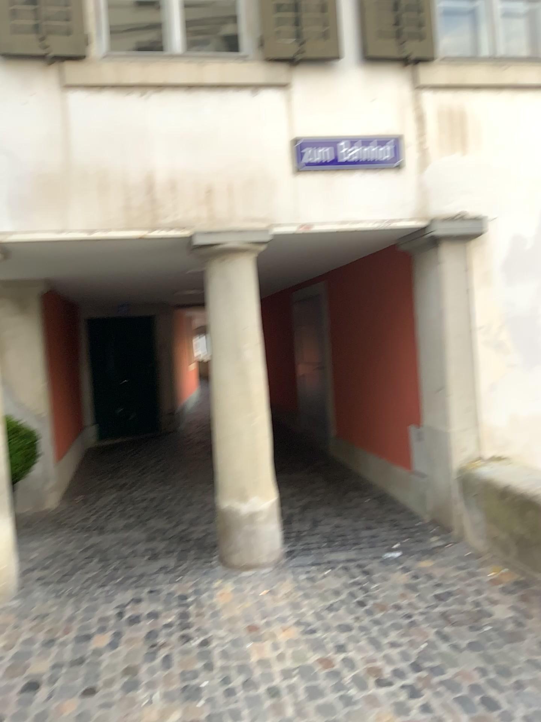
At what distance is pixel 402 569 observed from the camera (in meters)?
3.84

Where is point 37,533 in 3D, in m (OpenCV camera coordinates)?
(-1.90, 1.40, 4.86)

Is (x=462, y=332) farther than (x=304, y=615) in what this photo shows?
Yes

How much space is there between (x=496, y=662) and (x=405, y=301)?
2.68 m

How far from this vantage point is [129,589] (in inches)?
148

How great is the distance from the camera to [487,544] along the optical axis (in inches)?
151

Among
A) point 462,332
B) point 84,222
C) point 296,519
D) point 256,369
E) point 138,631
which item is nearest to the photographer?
point 138,631

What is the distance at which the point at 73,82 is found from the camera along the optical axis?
3717 mm

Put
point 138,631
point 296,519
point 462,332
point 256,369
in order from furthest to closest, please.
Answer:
point 296,519 → point 462,332 → point 256,369 → point 138,631

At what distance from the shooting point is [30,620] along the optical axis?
342 centimetres

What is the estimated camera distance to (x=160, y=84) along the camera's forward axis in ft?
12.6

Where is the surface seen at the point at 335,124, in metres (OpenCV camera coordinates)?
(0.43, -1.59, 4.07)

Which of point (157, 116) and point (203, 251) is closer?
point (157, 116)

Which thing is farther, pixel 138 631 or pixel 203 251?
pixel 203 251

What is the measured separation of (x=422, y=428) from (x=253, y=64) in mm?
2826

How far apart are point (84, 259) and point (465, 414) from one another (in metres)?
2.97

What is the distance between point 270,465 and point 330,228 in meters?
1.68

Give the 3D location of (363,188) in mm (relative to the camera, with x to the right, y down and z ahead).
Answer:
(630, -1163, 4121)

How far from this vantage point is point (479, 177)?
4273 mm

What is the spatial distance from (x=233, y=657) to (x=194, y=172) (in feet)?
9.32

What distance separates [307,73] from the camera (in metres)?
4.02

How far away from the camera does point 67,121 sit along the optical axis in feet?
12.2

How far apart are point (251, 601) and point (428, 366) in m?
2.06
